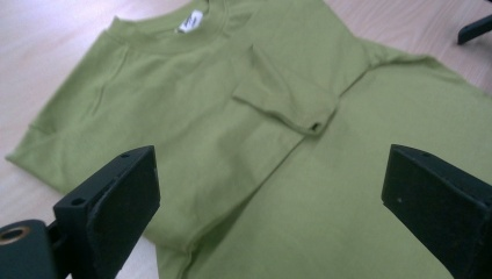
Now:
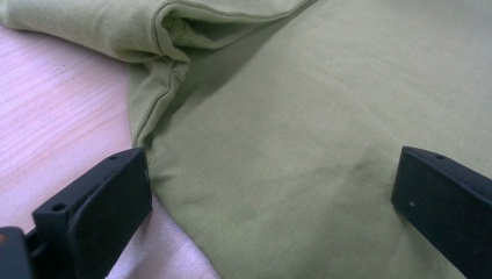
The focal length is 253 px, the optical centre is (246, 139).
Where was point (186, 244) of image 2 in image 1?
out of view
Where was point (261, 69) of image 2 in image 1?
[244, 223]
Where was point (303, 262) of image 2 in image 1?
out of view
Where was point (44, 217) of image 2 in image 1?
on the gripper
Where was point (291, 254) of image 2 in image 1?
out of view
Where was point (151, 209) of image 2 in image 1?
on the gripper
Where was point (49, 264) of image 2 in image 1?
on the gripper
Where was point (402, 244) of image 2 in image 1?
out of view
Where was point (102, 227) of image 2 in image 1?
on the gripper
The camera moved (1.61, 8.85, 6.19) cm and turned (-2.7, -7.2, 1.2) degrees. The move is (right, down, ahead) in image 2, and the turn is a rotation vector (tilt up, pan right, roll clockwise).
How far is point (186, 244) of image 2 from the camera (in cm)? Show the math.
In image 1: out of view, so can't triangulate
Depth ≈ 9.0 cm
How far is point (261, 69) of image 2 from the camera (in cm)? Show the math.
In image 1: (244, 223)
Lens distortion: small
With the camera's turn undone = (244, 223) rotated by (2.7, 7.2, -1.2) degrees = (277, 210)
Parallax in y = 210 − 69 = 141 px
Pixels from centre = 210 − 139 = 71 px
Depth = (focal length × move down − pixels from centre × move ahead) / parallax = (253 × 8.85 − 71 × 6.19) / 141 = (2239.05 − 439.49) / 141 = 1799.56 / 141 = 12.8 cm
